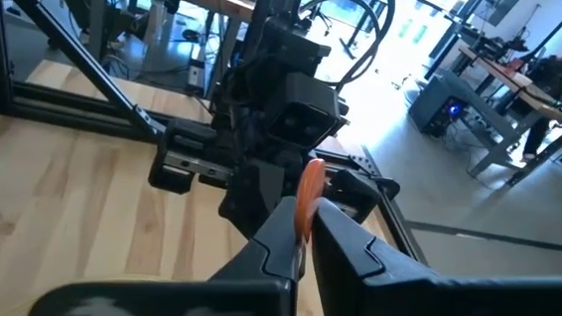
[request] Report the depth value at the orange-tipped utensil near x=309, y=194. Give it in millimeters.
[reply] 93 mm.
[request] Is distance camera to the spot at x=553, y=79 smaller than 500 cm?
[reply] Yes.
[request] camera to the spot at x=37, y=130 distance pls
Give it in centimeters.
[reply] 51 cm.
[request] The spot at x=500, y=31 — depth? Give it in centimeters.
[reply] 361 cm.
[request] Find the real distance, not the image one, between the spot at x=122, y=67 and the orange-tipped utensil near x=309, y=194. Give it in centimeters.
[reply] 228 cm.
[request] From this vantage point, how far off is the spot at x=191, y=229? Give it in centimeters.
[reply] 49 cm.
